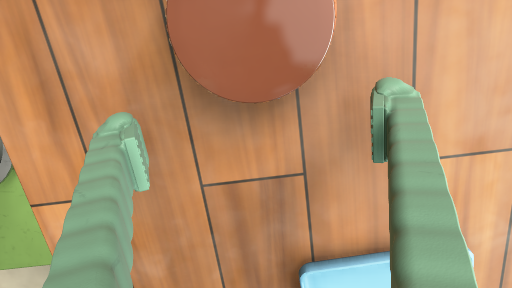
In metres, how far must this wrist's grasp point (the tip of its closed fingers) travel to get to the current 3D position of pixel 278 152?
0.046

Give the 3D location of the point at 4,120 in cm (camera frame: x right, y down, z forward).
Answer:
(-18.1, -1.7, 26.4)

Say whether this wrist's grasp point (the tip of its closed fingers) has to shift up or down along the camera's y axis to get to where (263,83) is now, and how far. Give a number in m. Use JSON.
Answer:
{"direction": "up", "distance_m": 0.019}

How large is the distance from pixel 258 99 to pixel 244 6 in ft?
0.150

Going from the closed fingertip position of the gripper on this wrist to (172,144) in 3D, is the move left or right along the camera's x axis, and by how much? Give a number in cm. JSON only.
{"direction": "left", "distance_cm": 6.1}

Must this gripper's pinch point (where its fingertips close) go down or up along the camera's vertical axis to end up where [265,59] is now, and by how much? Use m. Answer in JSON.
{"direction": "up", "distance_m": 0.030}

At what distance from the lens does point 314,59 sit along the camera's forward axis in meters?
0.183

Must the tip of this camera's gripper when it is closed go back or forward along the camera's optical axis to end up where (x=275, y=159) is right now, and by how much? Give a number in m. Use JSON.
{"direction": "forward", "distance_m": 0.041}

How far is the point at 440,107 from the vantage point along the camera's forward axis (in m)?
0.258

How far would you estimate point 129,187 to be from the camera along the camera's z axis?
188mm

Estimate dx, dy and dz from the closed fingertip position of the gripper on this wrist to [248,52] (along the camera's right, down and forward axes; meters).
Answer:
(-0.004, -0.033, -0.052)

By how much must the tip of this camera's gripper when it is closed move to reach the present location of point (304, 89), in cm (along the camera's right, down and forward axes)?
(3.4, -2.6, 2.0)

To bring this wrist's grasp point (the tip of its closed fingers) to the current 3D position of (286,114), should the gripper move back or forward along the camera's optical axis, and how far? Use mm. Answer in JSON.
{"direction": "forward", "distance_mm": 27}

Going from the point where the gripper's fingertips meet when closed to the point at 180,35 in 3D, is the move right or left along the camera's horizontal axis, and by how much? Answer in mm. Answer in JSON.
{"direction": "left", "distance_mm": 37}

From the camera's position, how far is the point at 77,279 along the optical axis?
0.319 feet

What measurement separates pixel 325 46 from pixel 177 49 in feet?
0.239

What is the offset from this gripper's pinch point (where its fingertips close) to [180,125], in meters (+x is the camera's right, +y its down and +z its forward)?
(-0.054, -0.001, 0.031)

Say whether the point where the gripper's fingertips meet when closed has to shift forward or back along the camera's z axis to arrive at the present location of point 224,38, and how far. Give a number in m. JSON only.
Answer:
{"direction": "back", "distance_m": 0.054}

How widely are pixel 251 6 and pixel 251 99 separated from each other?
0.045 meters

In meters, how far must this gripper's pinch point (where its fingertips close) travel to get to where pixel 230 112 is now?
0.034
